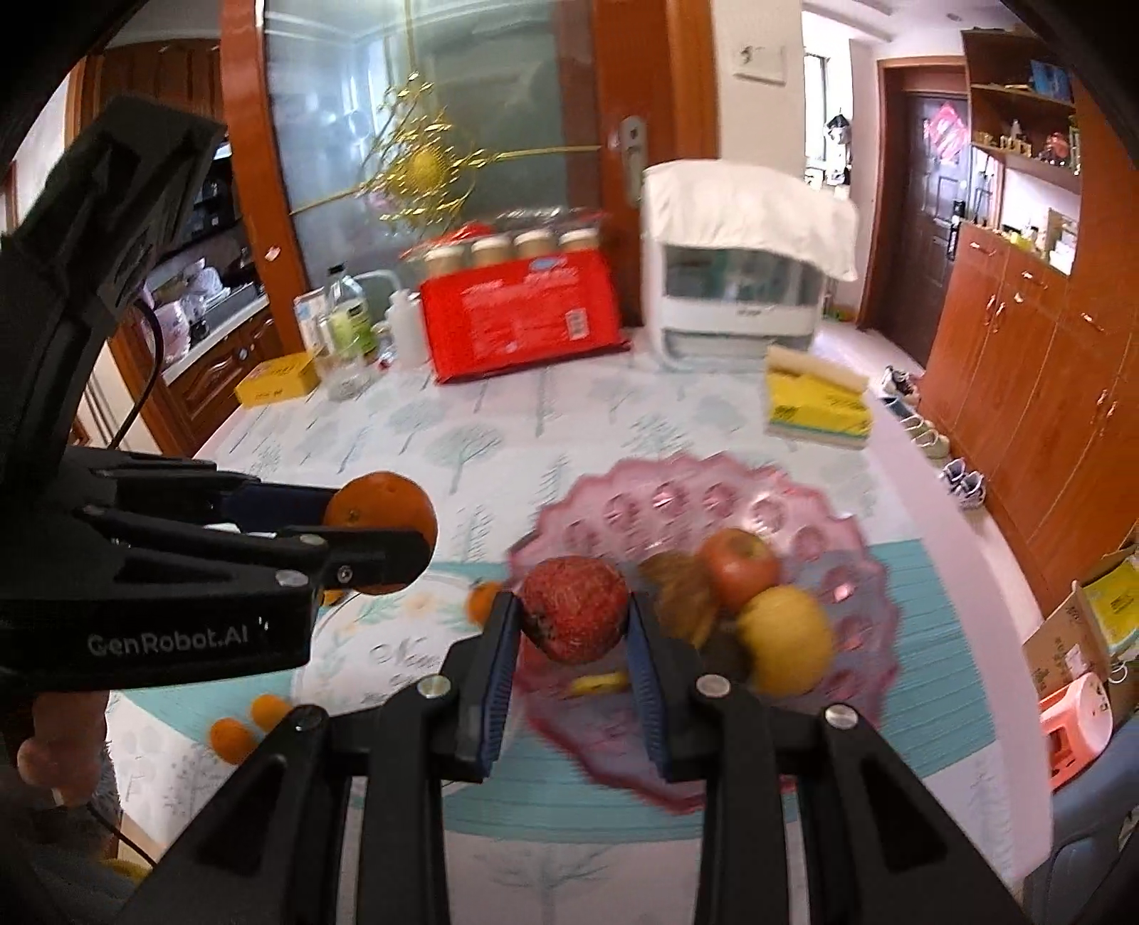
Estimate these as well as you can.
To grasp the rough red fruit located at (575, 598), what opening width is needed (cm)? Looks like 2.6 cm.
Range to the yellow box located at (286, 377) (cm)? Roughly 64.2 cm.
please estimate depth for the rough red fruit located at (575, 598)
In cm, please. About 10.4 cm from the camera.
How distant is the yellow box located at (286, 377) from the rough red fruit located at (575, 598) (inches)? It's about 30.5 in.
